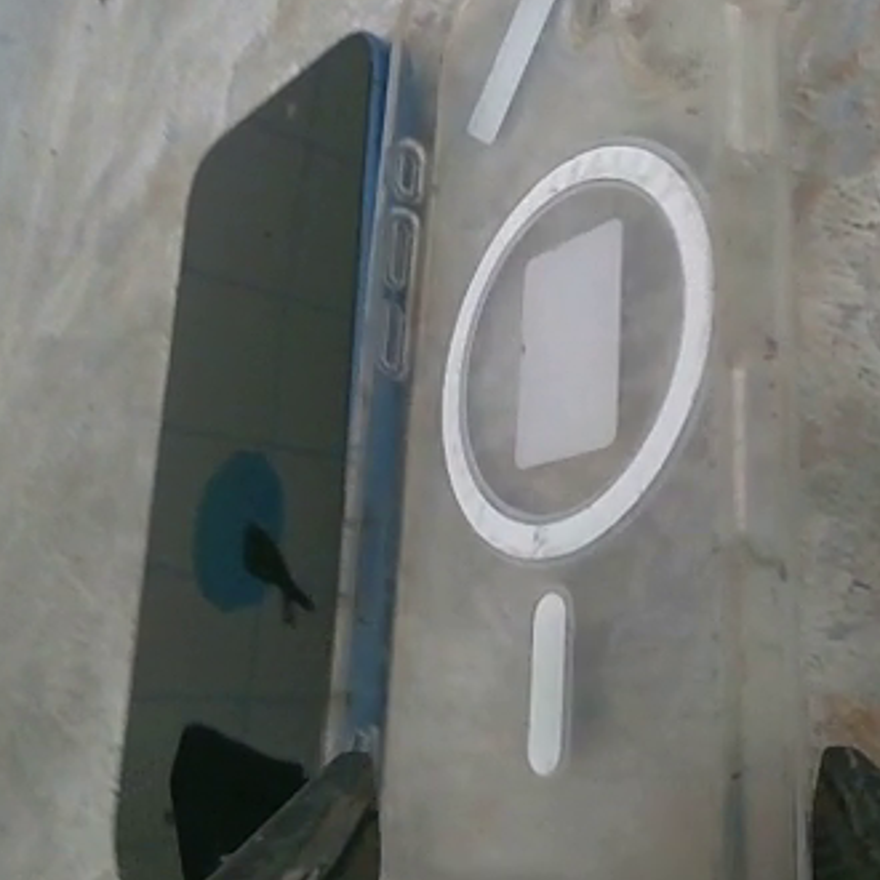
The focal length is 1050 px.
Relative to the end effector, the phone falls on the left.
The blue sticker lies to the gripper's left.
